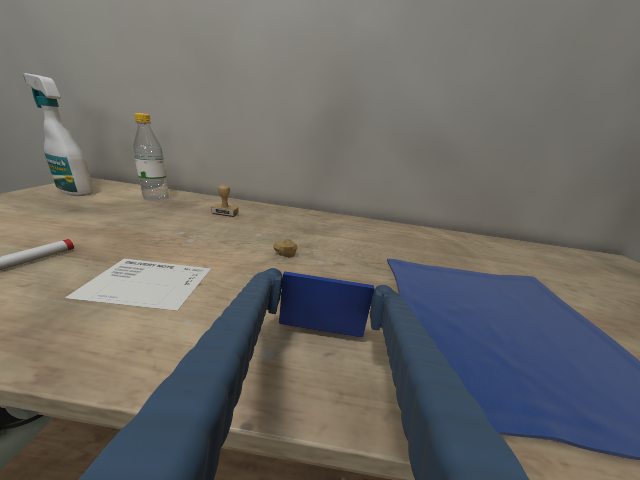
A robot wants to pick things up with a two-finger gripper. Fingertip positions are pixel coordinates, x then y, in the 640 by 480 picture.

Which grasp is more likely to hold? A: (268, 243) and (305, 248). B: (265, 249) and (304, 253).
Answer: B

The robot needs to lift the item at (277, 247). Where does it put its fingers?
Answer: [[264, 253], [305, 251]]

